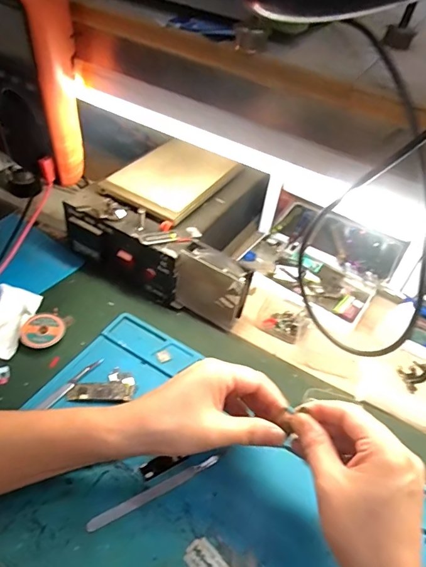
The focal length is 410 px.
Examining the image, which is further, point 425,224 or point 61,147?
point 425,224

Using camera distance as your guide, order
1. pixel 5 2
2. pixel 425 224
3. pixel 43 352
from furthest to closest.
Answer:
pixel 425 224
pixel 43 352
pixel 5 2

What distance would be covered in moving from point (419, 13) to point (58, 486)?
487 mm

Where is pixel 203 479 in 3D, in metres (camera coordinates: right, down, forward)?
(-0.008, 0.174, 0.366)

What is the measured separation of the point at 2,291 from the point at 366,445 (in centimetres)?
41.1

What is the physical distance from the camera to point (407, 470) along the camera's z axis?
0.872ft

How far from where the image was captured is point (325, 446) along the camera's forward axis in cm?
30.5

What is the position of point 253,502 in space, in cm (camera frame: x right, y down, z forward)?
(3.5, 18.9, 35.5)

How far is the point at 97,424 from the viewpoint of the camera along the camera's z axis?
0.302m

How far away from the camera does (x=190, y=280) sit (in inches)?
18.56

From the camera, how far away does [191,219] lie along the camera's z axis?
0.493 m

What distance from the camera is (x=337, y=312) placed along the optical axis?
0.529 meters

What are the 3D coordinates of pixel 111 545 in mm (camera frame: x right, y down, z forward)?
(-79, 206, 323)

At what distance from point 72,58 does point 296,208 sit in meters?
0.408

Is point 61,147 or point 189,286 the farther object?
point 189,286

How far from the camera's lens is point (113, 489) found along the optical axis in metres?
0.351

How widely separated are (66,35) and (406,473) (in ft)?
1.364

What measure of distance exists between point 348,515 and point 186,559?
0.140 m

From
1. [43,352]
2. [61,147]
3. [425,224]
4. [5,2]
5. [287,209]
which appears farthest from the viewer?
[287,209]

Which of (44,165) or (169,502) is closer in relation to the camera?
(169,502)

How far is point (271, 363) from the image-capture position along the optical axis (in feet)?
1.551

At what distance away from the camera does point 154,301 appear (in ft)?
1.688

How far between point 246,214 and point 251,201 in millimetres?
23
